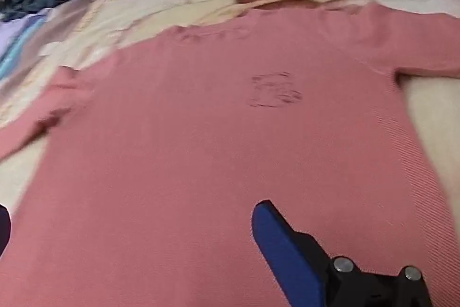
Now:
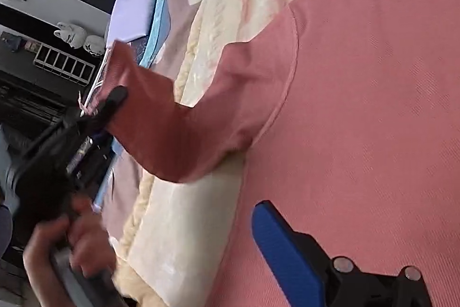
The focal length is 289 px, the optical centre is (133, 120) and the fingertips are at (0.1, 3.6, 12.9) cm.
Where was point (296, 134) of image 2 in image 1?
[95, 118]
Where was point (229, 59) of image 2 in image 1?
[58, 76]
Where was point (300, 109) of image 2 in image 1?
[101, 104]
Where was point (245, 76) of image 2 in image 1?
[66, 86]
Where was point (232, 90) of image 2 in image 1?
[53, 93]
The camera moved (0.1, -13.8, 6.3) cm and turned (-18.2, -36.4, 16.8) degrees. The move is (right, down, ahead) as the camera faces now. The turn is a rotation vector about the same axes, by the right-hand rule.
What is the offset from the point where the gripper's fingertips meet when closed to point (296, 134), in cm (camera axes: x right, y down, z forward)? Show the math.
In image 1: (95, 118)
Lens distortion: noticeable, but triangulation still works here
With the camera's turn undone = (95, 118) rotated by (18.2, 36.4, -16.8) degrees = (280, -4)
Shift in y = -4 - 134 = -138 px
Pixels from centre = -4 - 120 = -124 px
Depth = (focal length * move down - pixels from centre * move ahead) / shift = (289 * (-13.8) - (-124) * 6.3) / (-138) = (-3988.2 - (-781.2)) / (-138) = -3207 / (-138) = 23.2 cm
Right of the camera ~ 14.8 cm
Down from the camera ~ 1.2 cm
From the fingertips = (right, down, depth) - fingertips = (14.8, 1.2, 23.2) - (0.1, 3.6, 12.9) = (14.7, -2.4, 10.3) cm
Is that point where the fingertips would close? no
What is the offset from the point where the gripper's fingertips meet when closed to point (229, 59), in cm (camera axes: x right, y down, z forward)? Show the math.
In image 1: (58, 76)
Lens distortion: small
With the camera's turn undone = (58, 76) rotated by (18.2, 36.4, -16.8) degrees = (223, -33)
Shift in y = -33 - 59 = -92 px
Pixels from centre = -33 - 120 = -153 px
Depth = (focal length * move down - pixels from centre * move ahead) / shift = (289 * (-13.8) - (-153) * 6.3) / (-92) = (-3988.2 - (-963.9)) / (-92) = -3024.3 / (-92) = 32.9 cm
Right of the camera ~ 11.6 cm
Down from the camera ~ -7.4 cm
From the fingertips = (right, down, depth) - fingertips = (11.6, -7.4, 32.9) - (0.1, 3.6, 12.9) = (11.5, -11.0, 20.0) cm
Is that point where the fingertips would close? no
